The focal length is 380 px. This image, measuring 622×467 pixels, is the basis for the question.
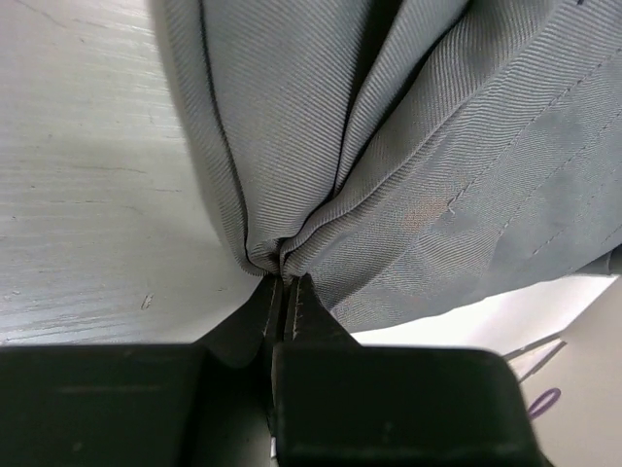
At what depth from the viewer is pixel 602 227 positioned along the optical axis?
0.896 feet

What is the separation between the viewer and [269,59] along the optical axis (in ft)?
0.301

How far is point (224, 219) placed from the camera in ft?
0.388

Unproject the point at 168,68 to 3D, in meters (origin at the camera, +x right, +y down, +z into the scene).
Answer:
(-0.030, -0.038, 0.084)

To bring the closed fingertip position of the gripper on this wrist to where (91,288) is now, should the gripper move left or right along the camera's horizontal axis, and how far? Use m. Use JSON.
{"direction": "left", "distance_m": 0.057}

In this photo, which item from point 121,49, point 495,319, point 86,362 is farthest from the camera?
point 495,319

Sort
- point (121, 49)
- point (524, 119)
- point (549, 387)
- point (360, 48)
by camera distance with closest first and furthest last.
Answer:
point (121, 49) < point (360, 48) < point (524, 119) < point (549, 387)

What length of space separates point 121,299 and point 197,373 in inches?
3.68

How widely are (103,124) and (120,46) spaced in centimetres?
1.7

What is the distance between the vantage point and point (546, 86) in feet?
0.485

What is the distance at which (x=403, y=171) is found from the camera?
0.133 meters

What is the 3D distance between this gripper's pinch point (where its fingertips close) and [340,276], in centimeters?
2.2

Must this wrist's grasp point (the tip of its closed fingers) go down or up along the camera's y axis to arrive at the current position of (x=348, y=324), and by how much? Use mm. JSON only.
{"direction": "down", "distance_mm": 27}

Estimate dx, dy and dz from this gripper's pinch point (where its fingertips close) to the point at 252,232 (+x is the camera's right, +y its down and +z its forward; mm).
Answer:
(-11, -18, -28)

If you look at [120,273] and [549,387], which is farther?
[549,387]

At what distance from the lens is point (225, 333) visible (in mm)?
85

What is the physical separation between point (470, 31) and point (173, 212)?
0.102m

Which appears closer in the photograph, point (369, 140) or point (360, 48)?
point (360, 48)

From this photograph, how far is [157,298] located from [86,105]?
0.067 meters

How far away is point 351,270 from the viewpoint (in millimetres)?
159

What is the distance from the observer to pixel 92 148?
0.285ft

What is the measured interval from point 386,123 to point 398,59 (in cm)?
2.1

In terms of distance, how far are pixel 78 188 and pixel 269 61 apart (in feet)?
0.182

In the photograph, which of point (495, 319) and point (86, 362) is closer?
point (86, 362)

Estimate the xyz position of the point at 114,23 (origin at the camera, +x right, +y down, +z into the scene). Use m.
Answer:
(-0.038, -0.042, 0.074)

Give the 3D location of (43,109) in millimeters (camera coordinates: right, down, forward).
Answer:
(-54, -26, 77)

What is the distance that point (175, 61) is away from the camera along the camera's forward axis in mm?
84
